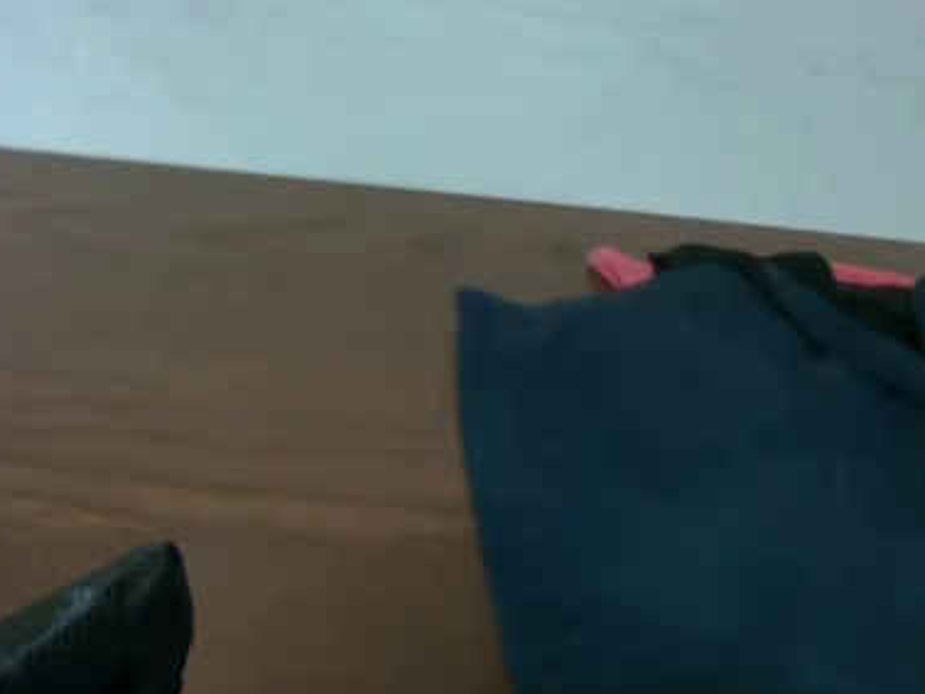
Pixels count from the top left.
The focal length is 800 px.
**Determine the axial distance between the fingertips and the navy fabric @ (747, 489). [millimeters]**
214 mm

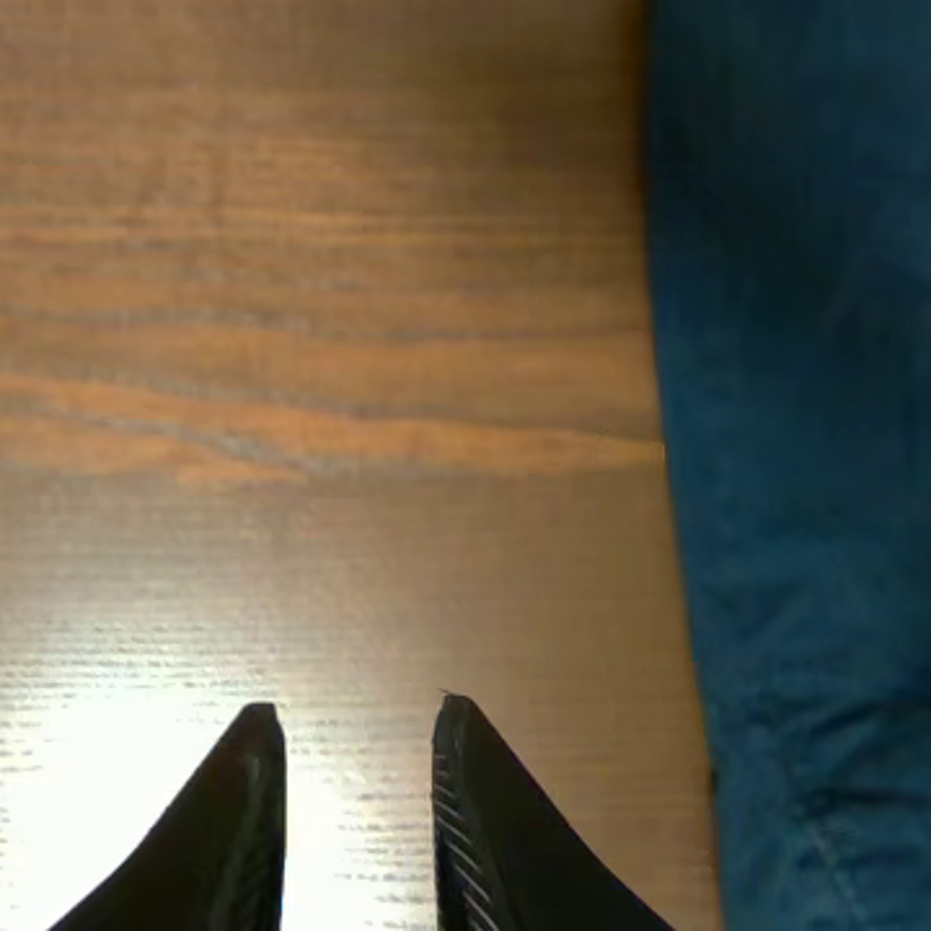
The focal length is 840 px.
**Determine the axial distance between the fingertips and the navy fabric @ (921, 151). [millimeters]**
215 mm

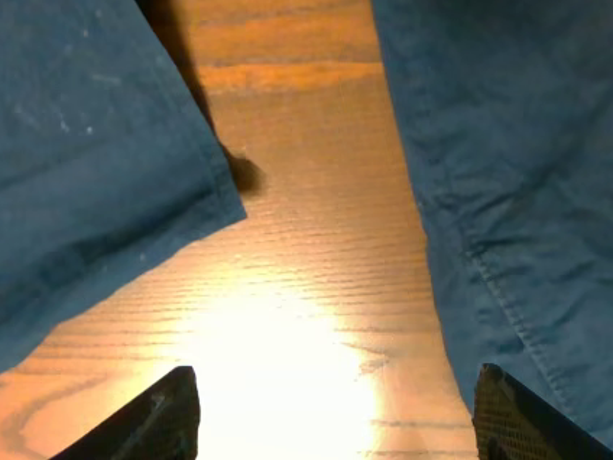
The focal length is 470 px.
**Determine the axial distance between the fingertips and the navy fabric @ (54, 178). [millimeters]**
222 mm

